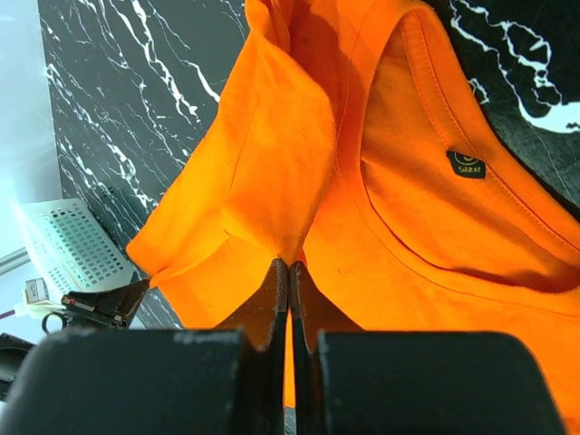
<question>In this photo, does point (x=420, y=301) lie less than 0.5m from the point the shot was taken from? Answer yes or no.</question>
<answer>yes</answer>
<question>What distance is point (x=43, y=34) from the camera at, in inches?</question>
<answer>18.3in</answer>
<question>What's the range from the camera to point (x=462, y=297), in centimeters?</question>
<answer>22.6cm</answer>
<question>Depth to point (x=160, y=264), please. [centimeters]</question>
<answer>51.8cm</answer>
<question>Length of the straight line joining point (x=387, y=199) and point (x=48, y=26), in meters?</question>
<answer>0.486m</answer>
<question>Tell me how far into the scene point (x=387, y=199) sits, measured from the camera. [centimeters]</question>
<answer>22.7cm</answer>
